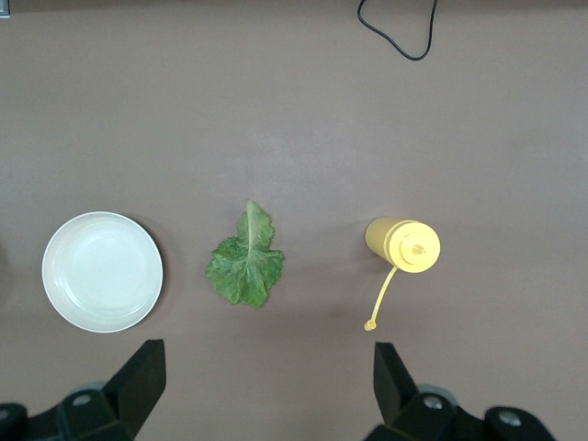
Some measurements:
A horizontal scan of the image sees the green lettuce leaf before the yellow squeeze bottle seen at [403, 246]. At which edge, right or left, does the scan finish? right
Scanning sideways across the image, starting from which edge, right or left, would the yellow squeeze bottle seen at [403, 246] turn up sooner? right
